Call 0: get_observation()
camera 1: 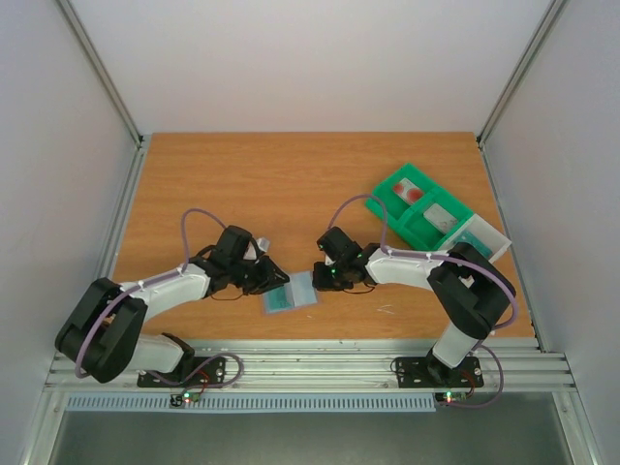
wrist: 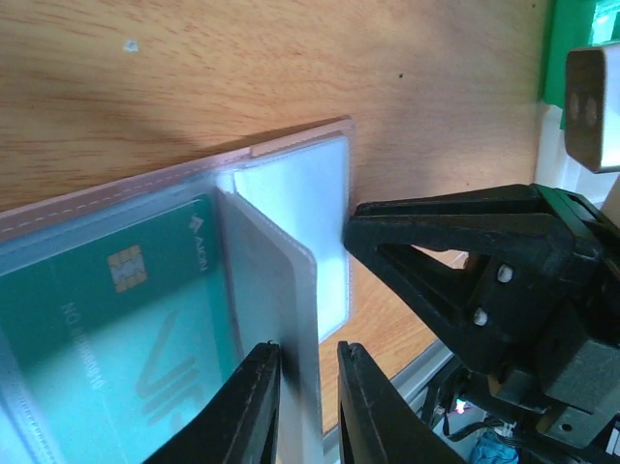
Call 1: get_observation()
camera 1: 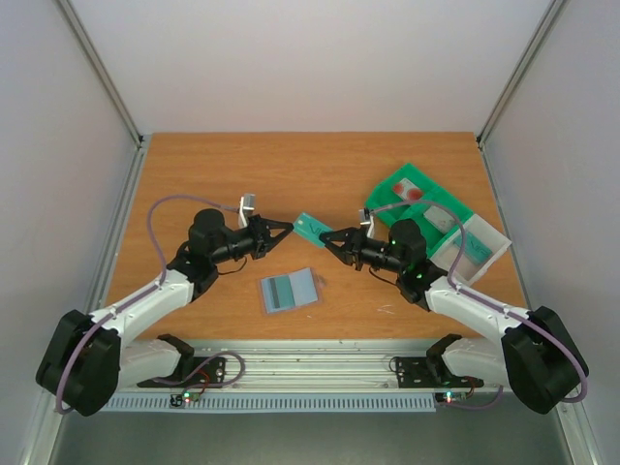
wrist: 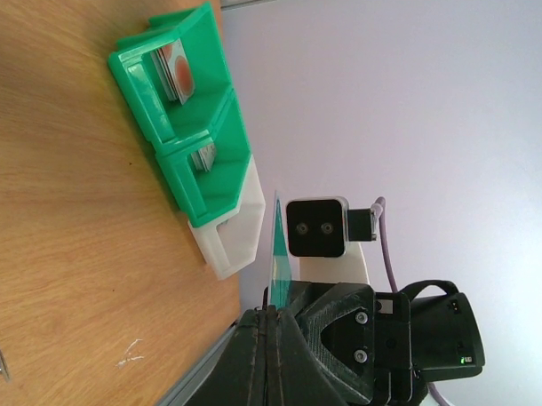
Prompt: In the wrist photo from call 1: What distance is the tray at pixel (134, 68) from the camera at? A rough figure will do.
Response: Approximately 35 cm.

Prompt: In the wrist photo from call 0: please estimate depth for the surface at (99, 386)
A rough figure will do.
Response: Approximately 10 cm.

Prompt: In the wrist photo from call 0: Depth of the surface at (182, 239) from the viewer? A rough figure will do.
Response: Approximately 11 cm.

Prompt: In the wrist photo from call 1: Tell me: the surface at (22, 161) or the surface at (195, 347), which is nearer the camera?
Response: The surface at (22, 161).

